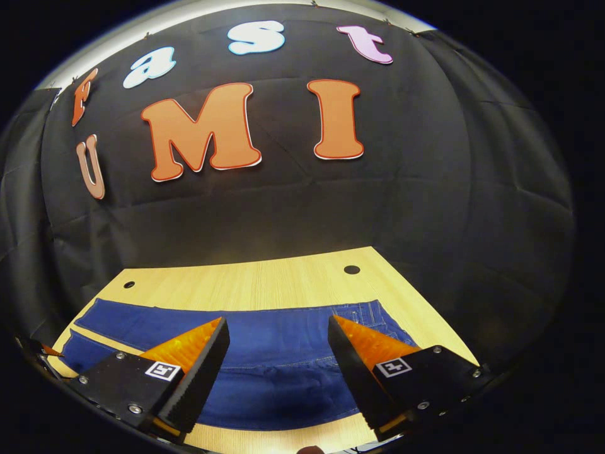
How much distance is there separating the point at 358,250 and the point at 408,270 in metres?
0.245

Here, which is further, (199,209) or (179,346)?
(199,209)

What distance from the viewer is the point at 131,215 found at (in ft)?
1.864

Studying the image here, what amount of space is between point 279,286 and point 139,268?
66.3 centimetres

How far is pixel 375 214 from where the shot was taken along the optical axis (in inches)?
27.29

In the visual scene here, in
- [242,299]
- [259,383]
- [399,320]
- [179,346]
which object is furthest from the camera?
[242,299]

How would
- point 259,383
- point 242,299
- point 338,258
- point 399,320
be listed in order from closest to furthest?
point 259,383, point 399,320, point 242,299, point 338,258

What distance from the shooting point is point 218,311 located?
0.443 meters

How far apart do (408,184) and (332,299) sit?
1.641ft

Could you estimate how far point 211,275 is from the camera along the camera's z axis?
0.632 metres

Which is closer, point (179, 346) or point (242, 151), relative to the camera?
point (179, 346)

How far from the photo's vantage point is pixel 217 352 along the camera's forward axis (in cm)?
9.8

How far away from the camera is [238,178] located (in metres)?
0.580

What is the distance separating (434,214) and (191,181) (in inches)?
33.37

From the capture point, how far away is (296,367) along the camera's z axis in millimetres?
280

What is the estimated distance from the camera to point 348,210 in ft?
2.220

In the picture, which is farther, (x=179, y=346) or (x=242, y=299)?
(x=242, y=299)

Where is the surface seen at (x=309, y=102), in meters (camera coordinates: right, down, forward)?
(0.037, -0.416, 0.494)

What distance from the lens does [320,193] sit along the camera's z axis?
63.7 centimetres

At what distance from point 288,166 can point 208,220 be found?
33.4 centimetres

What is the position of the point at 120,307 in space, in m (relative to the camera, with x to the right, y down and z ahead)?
(-0.575, 0.298, 0.399)

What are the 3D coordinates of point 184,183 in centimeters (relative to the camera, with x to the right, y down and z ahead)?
(-37.2, -16.5, 55.7)

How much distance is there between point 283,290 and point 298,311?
111 millimetres
